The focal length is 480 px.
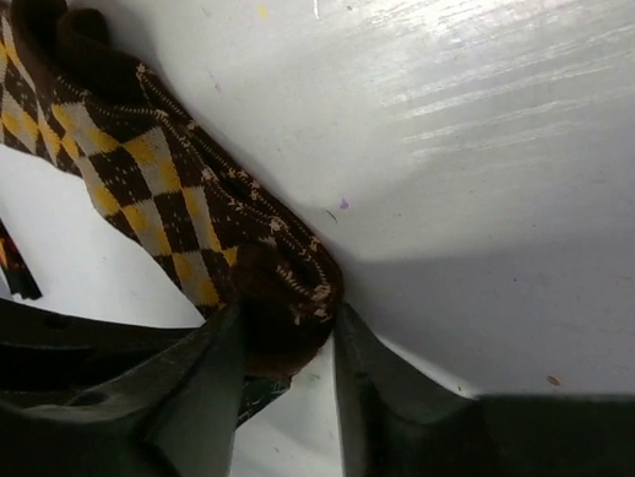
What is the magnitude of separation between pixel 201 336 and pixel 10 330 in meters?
0.094

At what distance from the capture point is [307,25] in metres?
0.116

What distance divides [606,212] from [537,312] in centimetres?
2.8

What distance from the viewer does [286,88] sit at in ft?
0.423

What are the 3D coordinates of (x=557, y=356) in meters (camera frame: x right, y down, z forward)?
(0.054, 0.026, 0.108)

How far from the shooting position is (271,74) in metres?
0.130

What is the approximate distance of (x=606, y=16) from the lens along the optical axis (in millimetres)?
76

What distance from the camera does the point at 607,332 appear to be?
0.321 feet

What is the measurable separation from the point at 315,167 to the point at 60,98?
97mm

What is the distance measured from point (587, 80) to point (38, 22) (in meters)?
0.163

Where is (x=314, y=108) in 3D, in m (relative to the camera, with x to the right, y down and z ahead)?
(-0.001, -0.033, 0.125)

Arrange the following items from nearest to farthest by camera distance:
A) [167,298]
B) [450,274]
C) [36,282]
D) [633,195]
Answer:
[633,195] < [450,274] < [167,298] < [36,282]

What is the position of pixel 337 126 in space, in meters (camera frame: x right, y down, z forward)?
(0.005, -0.028, 0.123)

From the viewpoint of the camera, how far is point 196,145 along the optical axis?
0.155 m

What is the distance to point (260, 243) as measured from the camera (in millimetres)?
151

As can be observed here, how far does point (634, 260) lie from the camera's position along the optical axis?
88 millimetres

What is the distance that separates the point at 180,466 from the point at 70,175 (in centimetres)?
23.8

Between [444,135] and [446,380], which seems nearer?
[444,135]

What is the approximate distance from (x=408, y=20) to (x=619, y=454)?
8.9cm

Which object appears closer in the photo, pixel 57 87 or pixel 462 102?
pixel 462 102

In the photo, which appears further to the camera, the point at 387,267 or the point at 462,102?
the point at 387,267

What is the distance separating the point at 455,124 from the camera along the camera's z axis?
101 millimetres

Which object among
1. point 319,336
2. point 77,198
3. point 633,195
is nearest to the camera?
point 633,195
